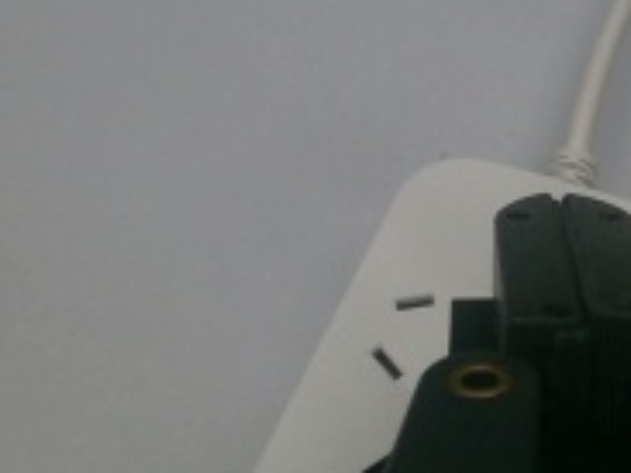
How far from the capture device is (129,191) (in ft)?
0.704

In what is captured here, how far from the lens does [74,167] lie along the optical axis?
222mm

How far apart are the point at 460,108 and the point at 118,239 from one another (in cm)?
9.9

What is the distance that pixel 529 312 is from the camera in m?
0.075

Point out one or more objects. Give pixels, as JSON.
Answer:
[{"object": "cord", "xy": [625, 1]}]

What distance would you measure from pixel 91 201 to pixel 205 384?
0.064m

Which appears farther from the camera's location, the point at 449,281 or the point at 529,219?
the point at 449,281

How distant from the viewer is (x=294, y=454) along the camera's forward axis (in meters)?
0.136

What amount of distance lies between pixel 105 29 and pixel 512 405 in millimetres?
219

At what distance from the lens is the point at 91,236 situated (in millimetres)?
208

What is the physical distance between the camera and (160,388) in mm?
182

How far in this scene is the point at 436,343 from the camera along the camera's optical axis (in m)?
0.143

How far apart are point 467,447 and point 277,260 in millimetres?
136

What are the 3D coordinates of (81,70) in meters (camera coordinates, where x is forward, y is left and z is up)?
(0.243, 0.068, 0.050)

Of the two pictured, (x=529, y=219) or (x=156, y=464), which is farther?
(x=156, y=464)

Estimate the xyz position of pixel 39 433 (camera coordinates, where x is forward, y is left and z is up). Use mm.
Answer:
(182, 58, -43)

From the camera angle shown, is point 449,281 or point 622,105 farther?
point 622,105

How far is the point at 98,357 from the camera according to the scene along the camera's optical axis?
7.45 inches
